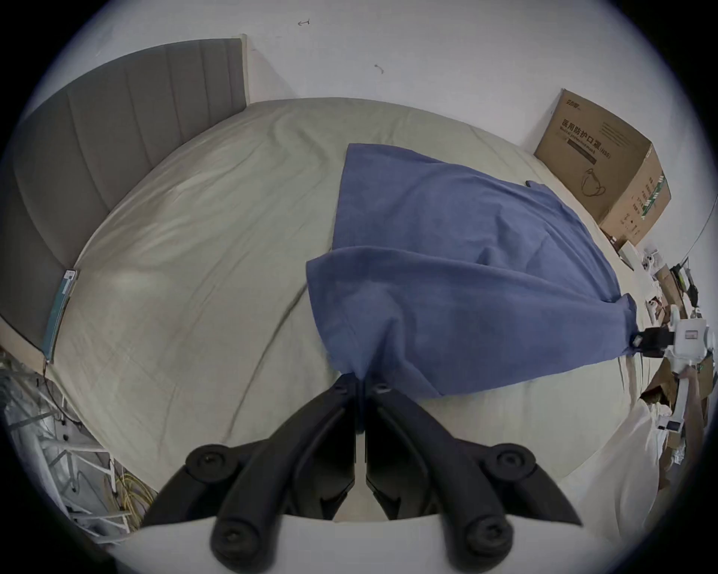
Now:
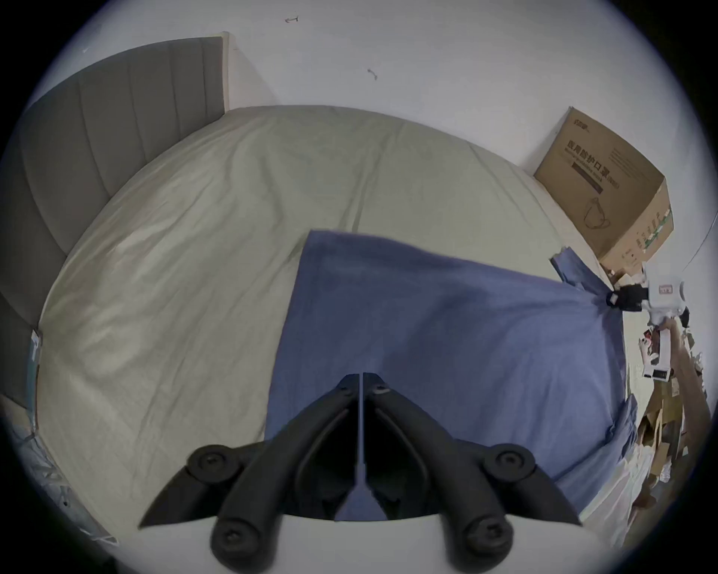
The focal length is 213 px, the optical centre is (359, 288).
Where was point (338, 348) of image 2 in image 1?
[379, 222]
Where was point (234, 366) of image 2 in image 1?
[300, 231]
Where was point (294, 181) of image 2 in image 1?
[330, 143]
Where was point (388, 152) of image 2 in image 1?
[399, 128]
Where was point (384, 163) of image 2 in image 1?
[397, 135]
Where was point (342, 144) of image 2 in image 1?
[361, 123]
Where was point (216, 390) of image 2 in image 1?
[284, 246]
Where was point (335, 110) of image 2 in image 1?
[349, 101]
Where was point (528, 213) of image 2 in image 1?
[523, 177]
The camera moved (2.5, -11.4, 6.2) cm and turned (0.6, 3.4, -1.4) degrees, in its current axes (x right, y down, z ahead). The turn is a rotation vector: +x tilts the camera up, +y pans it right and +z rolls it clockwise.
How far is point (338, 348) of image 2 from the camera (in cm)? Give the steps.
Match in image 1: (379, 222)
Lens distortion: small
With the camera's turn undone = (379, 222) rotated by (-0.6, -3.4, 1.4) degrees = (368, 225)
Shift in y = 225 − 348 = -123 px
Pixels from centre = 225 − 288 = -63 px
Depth = (focal length × move down − pixels from centre × move ahead) ÷ shift = (213 × (-11.4) − (-63) × 6.2) ÷ (-123) = (-2428.2 − (-390.6)) ÷ (-123) = -2037.6 ÷ (-123) = 16.6 cm
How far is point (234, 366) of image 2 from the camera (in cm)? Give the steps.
Match in image 1: (300, 231)
Lens distortion: too large to triangulate
Depth by eye ≈ 13.6 cm
